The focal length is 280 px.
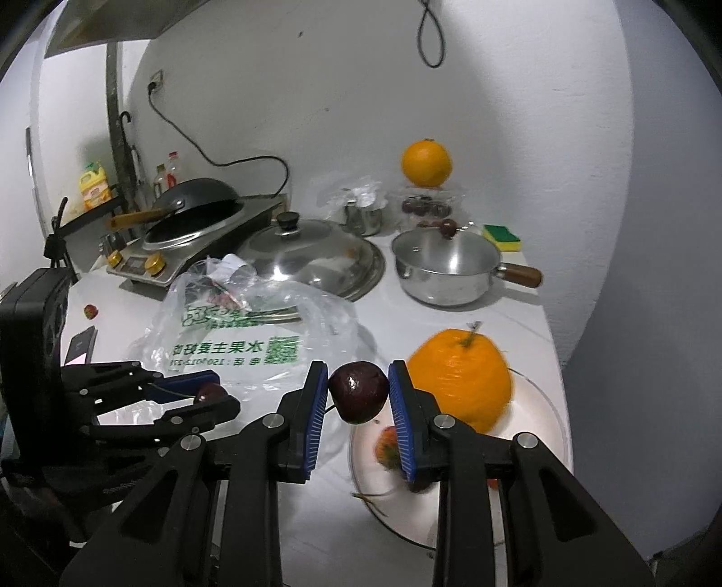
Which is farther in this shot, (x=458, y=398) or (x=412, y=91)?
(x=412, y=91)

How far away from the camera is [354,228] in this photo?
0.604 metres

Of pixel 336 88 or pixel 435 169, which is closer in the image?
pixel 435 169

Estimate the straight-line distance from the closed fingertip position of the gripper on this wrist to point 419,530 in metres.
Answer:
0.135

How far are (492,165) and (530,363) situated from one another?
449 mm

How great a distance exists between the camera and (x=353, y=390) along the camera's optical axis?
0.110m

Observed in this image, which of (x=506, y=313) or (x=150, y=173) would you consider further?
(x=150, y=173)

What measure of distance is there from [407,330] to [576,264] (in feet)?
1.801

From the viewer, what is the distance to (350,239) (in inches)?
18.52

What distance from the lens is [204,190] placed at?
1.946 ft

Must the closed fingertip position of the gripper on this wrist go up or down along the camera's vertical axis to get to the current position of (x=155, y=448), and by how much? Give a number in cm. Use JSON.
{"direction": "down", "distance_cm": 4.3}

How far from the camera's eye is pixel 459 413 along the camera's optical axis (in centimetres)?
16.7

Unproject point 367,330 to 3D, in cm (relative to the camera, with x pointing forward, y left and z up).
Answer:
(35.6, -1.4, -4.5)

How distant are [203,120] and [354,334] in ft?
2.885

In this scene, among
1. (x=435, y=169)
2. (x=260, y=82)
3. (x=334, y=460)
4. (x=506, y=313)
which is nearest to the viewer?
(x=334, y=460)

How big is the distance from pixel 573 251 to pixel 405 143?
1.612 feet

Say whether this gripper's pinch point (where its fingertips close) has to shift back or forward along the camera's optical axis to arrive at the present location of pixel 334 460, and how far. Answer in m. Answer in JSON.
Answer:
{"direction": "forward", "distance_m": 0.083}

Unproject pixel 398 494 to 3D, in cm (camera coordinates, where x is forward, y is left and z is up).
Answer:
(17.1, -3.2, -15.2)

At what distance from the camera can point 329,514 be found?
0.556 ft

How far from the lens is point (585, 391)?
37.0cm

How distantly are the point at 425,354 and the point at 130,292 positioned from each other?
649 mm

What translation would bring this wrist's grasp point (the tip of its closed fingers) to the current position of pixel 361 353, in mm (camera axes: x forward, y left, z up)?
(192, -4, -31)

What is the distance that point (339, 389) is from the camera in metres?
0.113

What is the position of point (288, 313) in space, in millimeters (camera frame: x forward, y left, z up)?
(373, 94, -25)

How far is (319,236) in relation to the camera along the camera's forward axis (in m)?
0.458

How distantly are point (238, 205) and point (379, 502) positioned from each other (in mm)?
673

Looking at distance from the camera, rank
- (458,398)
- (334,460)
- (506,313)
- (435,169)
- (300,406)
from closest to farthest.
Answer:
(300,406) < (458,398) < (334,460) < (506,313) < (435,169)
